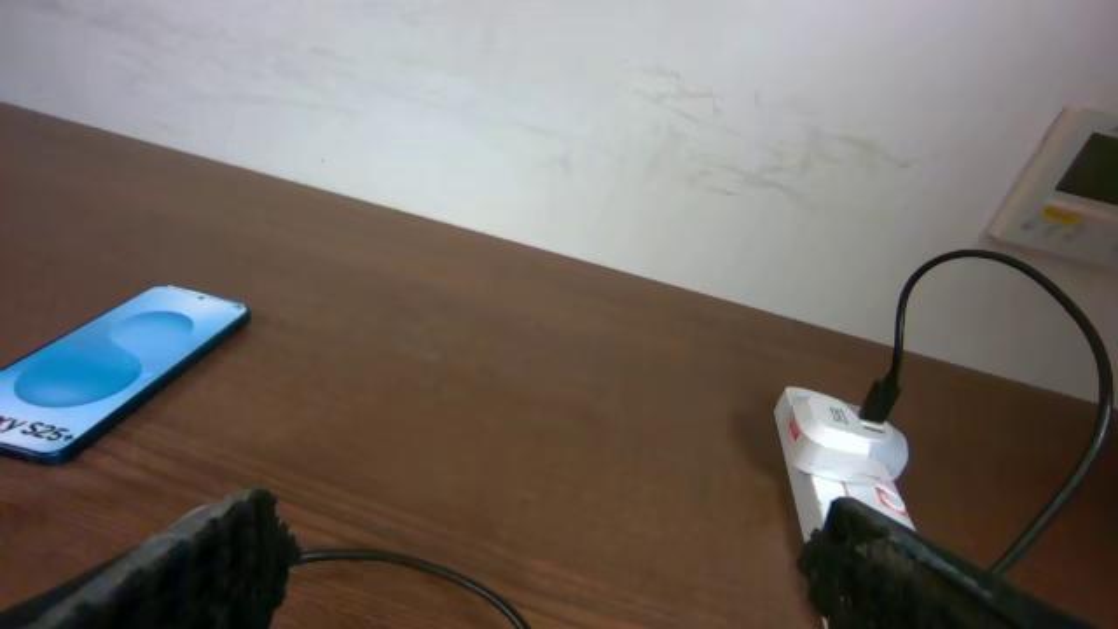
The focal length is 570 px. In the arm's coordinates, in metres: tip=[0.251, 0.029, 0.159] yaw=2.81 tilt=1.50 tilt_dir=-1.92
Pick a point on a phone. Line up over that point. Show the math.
Phone: at (82, 381)
Spot straight below the gripper: below the picture
Gap right in the picture ≈ -0.234 m
Gap up in the picture ≈ 0.186 m
Picture right, in the arm's axes = (cos(yaw), sin(yaw)) = (cos(2.81), sin(2.81)) = (-0.946, 0.326)
Picture up, in the arm's axes = (-sin(yaw), cos(yaw)) = (-0.326, -0.946)
Move = gap right × picture right + gap up × picture up = -0.234 × (-0.946, 0.326) + 0.186 × (-0.326, -0.946) = (0.161, -0.252) m
New position = tip + move = (0.251, 0.029) + (0.161, -0.252) = (0.412, -0.223) m
Length of the move = √(0.161² + (-0.252)²) = 0.299 m
Lined up before moving (within 0.02 m)? 0.299 ≥ 0.02, so no
